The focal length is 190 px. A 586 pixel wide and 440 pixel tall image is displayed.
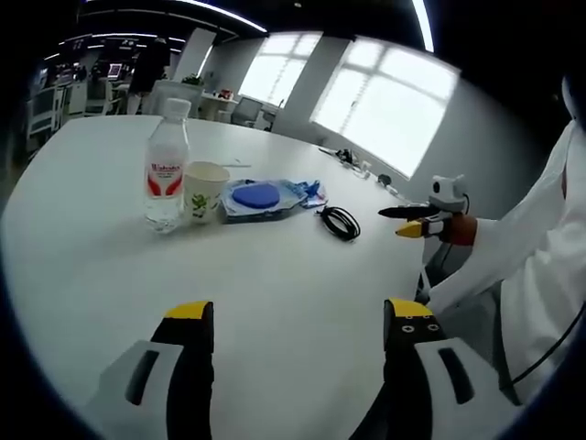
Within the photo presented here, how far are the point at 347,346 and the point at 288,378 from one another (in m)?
0.093

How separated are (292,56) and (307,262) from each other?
4.019 meters

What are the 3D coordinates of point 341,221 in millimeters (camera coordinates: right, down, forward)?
(114, 8, 505)

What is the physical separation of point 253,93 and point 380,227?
164.73 inches

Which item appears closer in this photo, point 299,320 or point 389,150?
point 299,320

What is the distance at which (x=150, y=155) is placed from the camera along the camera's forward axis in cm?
16.1

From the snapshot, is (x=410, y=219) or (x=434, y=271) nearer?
(x=410, y=219)

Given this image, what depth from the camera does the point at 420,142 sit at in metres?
1.867

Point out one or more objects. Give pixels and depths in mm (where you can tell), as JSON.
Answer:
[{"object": "white table", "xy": [275, 293], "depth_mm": 237}, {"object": "water bottle", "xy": [166, 170]}, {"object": "blue disc", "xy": [259, 196], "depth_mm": 393}, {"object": "paper cup", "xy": [204, 190], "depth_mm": 241}, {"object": "white sleeve", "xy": [509, 242]}, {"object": "coiled black cable", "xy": [341, 223]}]

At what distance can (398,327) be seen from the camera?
0.251 ft

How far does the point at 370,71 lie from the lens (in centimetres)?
202.2

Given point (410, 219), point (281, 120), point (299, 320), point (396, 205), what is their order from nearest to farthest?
point (299, 320) → point (410, 219) → point (396, 205) → point (281, 120)

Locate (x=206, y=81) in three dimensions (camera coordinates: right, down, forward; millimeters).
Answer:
(-2859, -4239, 4342)

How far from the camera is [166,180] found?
0.602 feet

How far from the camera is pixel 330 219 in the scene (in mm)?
494

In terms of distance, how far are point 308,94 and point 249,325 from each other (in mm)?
3224

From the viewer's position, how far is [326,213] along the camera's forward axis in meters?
0.478

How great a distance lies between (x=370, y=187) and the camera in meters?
1.128
